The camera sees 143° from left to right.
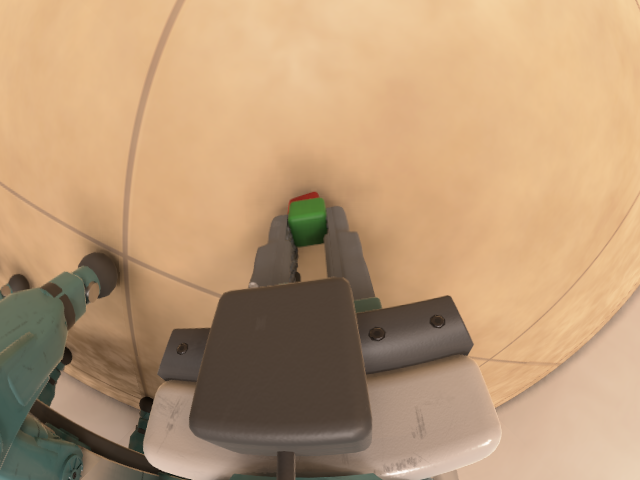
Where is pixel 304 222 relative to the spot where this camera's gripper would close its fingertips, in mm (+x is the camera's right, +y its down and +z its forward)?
(-3, -3, -16)

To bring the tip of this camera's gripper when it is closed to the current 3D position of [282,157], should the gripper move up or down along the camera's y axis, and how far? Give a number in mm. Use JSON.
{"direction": "up", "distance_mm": 48}

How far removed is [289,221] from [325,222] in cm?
2.0

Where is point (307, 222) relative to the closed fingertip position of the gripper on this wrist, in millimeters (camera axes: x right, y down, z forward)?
(-1, -3, -16)

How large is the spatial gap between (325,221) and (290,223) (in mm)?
20

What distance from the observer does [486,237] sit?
210 millimetres

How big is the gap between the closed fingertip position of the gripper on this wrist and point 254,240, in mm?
64

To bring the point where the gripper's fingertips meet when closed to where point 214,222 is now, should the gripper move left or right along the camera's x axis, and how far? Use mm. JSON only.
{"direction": "left", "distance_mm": 77}

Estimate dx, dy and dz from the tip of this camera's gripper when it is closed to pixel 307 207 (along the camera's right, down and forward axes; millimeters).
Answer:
(-2, -12, -11)

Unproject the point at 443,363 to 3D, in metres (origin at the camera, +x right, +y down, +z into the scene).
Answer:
(0.031, 0.031, 0.054)

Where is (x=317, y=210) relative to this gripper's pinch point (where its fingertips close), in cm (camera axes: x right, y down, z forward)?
(0.4, -1.0, -1.6)

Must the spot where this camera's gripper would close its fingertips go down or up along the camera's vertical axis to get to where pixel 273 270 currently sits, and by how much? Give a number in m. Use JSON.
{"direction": "down", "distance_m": 0.020}

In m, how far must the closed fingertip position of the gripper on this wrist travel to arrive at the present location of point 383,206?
0.06

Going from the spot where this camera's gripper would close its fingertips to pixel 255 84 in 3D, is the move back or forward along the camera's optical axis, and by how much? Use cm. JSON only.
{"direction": "back", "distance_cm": 2.5}

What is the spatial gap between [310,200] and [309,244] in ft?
0.09

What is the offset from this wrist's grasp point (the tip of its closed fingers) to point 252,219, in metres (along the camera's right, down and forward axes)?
(-0.046, -0.009, 0.031)

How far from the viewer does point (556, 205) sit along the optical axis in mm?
190

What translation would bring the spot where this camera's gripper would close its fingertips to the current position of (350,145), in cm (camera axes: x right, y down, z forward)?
(2.6, -5.6, 0.2)

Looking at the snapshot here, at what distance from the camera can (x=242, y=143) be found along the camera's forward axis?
155mm

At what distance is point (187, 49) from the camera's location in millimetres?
114
